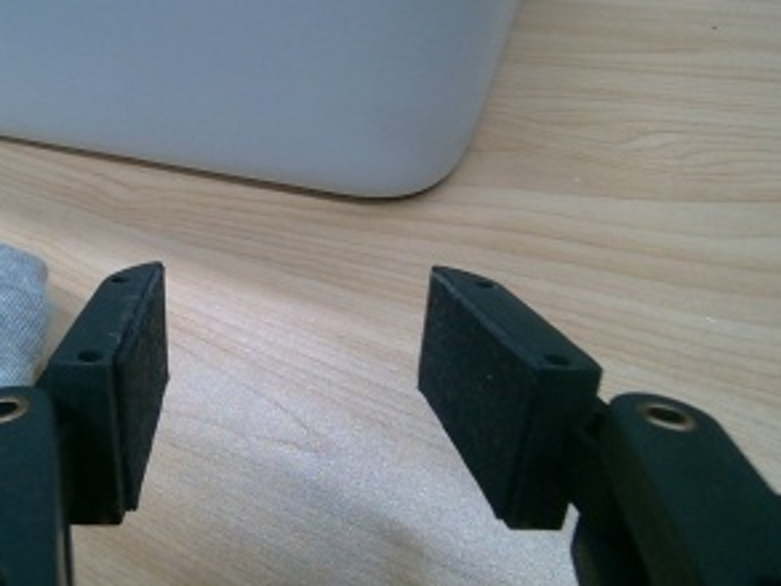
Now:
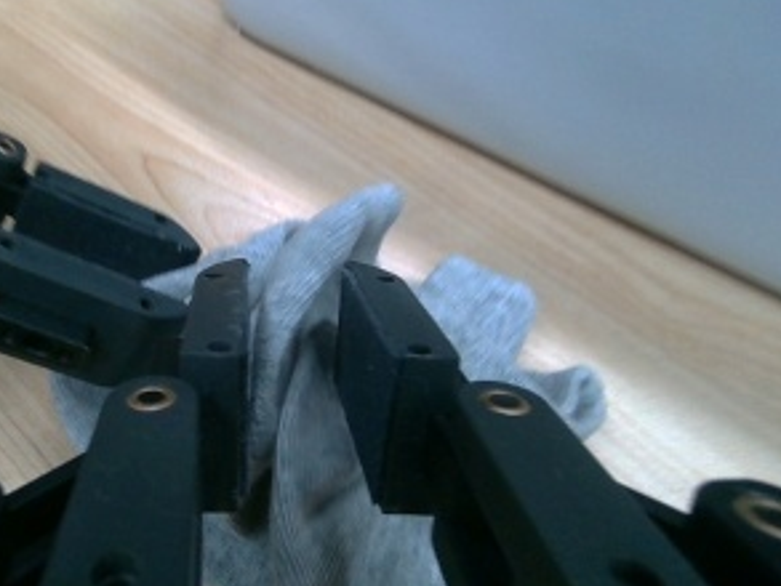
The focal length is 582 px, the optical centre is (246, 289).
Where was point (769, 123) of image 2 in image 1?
[88, 59]
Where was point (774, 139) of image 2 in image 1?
[98, 68]
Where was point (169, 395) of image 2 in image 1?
on the gripper
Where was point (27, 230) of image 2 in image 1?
moved
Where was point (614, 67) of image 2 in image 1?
[20, 54]
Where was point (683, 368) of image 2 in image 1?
[123, 226]
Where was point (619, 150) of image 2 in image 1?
[64, 106]
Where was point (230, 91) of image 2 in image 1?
out of view
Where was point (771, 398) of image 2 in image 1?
[172, 226]
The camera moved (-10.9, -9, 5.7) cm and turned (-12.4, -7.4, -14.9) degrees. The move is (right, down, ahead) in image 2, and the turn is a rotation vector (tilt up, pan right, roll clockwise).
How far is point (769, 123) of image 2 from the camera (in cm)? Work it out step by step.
In image 1: (88, 59)
Lens distortion: small
Corrected for the turn = (88, 59) rotated by (12.4, 7.4, 14.9) degrees = (239, -123)
Parallax in x = 239 - 769 = -530 px
Pixels from centre = 239 - 246 = -7 px
Depth = (focal length * move right - pixels from centre * move ahead) / parallax = (582 * (-10.9) - (-7) * 5.7) / (-530) = (-6343.8 - (-39.9)) / (-530) = -6303.9 / (-530) = 11.9 cm
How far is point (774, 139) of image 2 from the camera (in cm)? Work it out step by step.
In image 1: (98, 68)
Lens distortion: small
Corrected for the turn = (98, 68) rotated by (12.4, 7.4, 14.9) degrees = (247, -110)
Parallax in x = 247 - 774 = -527 px
Pixels from centre = 247 - 246 = 1 px
Depth = (focal length * move right - pixels from centre * move ahead) / parallax = (582 * (-10.9) - 1 * 5.7) / (-527) = (-6343.8 - 5.7) / (-527) = -6349.5 / (-527) = 12.0 cm
